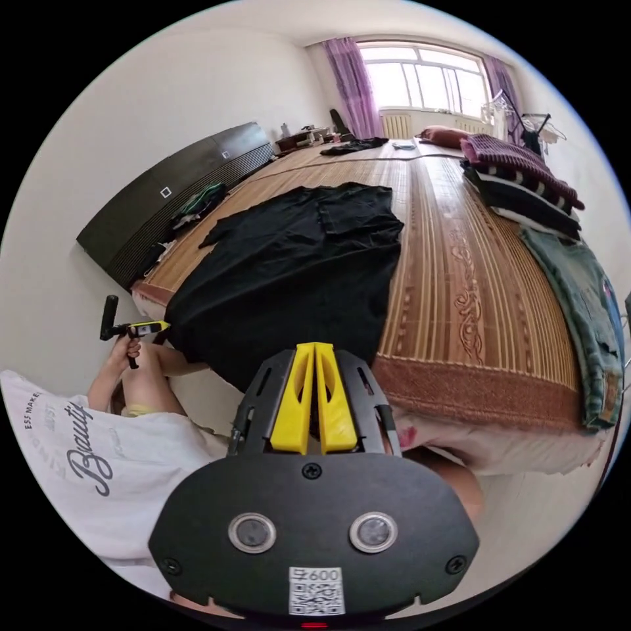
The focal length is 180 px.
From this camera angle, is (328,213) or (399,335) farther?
(328,213)

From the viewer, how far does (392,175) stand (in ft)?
1.94

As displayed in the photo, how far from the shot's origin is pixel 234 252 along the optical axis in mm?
567

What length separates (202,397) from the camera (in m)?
1.09

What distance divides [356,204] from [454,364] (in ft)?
1.79

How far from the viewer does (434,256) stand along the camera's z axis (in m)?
0.31

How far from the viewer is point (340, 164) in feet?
2.69

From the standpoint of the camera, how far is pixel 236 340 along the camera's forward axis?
1.250ft

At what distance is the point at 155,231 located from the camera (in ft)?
3.62

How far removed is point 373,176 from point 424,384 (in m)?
0.83

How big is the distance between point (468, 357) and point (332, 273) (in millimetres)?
289

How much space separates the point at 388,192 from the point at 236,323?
0.63 m

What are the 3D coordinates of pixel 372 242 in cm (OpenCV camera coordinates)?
(14.4, -18.9, 39.7)

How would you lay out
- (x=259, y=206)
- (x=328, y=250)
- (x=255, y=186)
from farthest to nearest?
(x=255, y=186), (x=259, y=206), (x=328, y=250)

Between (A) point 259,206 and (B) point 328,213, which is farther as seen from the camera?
(A) point 259,206

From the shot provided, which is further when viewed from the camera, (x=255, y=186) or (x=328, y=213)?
(x=255, y=186)

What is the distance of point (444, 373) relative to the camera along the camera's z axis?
0.20 m

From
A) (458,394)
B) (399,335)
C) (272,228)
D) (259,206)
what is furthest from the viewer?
(259,206)

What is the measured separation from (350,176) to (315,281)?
26.57 inches

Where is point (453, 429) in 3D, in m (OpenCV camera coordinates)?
(0.190, 0.141, 0.178)

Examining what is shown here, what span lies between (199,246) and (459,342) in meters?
0.97

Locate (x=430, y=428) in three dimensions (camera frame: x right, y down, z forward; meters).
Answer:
(0.159, 0.140, 0.194)

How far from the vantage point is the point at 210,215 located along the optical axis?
1.00 meters
